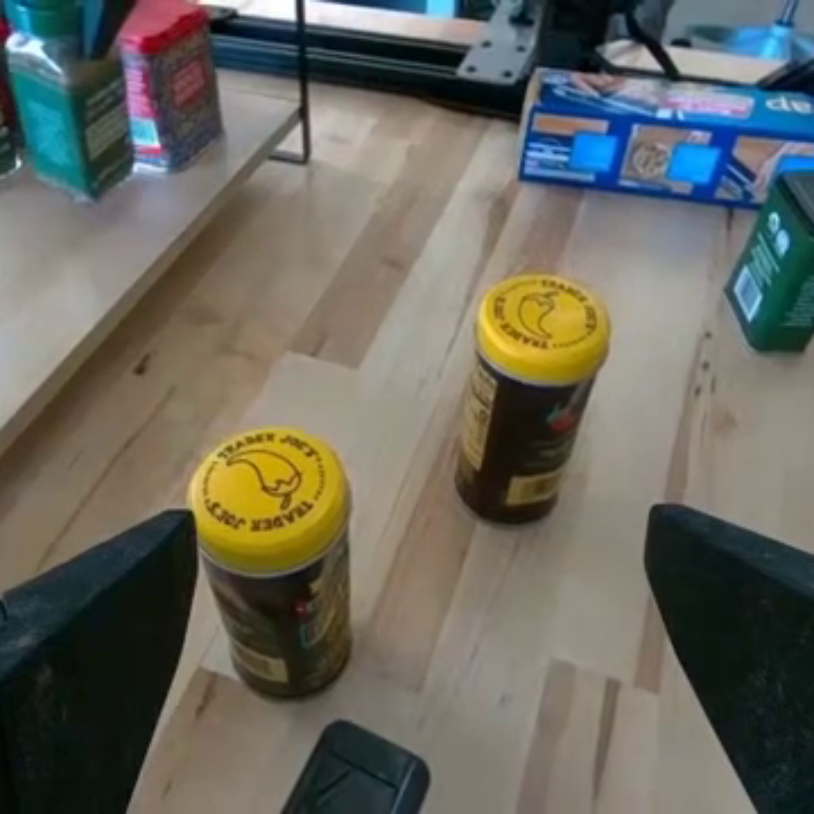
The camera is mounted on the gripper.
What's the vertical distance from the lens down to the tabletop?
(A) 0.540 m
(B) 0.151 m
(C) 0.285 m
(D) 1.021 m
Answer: C
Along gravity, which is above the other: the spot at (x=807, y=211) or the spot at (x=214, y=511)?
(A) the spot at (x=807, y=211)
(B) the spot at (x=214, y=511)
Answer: B
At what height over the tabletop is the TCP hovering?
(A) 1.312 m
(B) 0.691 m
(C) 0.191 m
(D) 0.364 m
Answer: C
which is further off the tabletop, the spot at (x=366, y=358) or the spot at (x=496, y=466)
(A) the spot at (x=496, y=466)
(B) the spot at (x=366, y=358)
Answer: A
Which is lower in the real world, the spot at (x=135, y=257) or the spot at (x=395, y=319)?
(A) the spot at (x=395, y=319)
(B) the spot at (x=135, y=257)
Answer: A
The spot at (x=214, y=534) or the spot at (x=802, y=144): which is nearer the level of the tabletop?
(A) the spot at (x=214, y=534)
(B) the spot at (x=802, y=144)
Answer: B
